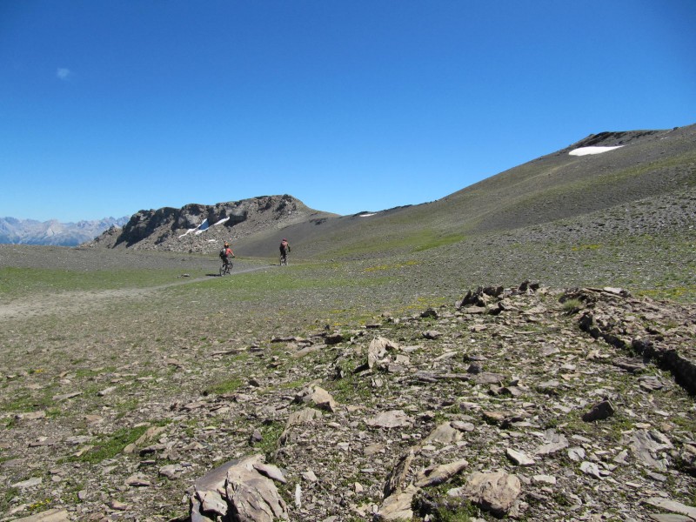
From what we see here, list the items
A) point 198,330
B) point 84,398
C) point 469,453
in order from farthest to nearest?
point 198,330
point 84,398
point 469,453

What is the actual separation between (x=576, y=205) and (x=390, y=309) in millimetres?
53065

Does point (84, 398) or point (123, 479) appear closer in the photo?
point (123, 479)

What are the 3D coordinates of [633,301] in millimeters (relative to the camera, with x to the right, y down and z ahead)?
(9846, 1394, 14070)

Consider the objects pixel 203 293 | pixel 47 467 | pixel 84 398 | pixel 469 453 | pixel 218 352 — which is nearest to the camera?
pixel 469 453

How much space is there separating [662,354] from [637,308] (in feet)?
13.5

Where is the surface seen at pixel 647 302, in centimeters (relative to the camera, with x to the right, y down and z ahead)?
(1031, 142, 1405)

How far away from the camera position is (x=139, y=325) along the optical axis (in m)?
21.9

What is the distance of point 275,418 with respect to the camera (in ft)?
31.5

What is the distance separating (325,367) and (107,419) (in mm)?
6127

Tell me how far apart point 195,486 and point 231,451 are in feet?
5.94

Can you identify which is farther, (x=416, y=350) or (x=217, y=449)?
(x=416, y=350)

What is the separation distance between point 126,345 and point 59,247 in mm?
52851

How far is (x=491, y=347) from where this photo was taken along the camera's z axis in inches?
471

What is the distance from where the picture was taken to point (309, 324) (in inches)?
805

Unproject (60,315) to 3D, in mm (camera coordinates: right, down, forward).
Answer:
(-17457, 3301, 24797)

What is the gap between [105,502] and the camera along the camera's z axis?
6.93m

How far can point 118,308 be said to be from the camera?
27219mm

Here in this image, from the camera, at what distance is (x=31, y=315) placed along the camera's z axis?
2475 cm

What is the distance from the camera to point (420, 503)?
5746mm

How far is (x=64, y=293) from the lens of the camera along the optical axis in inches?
1302

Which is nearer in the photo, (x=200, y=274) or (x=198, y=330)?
(x=198, y=330)

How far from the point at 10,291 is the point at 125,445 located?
3283 cm
